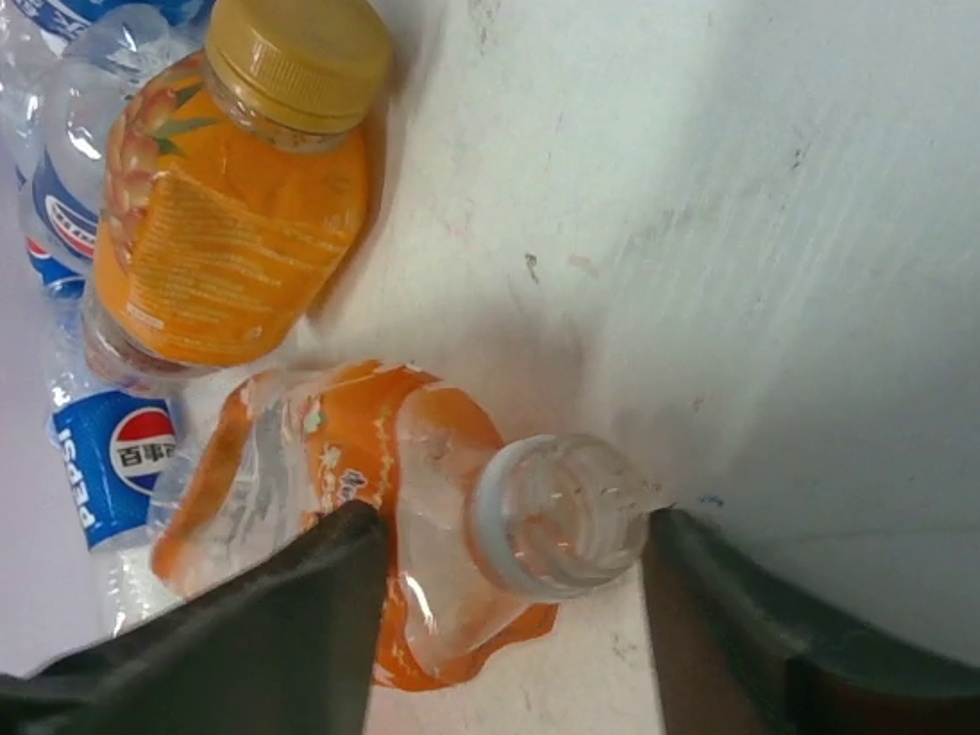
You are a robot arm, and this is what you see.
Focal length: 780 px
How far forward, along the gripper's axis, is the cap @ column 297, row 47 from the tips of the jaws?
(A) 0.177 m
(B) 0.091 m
(B)
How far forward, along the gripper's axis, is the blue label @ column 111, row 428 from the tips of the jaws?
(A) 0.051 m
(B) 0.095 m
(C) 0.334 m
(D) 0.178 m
(D)
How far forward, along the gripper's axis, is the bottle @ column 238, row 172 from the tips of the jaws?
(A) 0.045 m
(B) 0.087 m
(B)
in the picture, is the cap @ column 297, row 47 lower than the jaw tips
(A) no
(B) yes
(A)
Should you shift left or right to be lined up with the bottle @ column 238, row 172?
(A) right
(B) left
(B)
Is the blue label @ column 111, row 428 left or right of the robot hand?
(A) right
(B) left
(B)
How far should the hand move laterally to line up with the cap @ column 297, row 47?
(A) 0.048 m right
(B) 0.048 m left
(B)
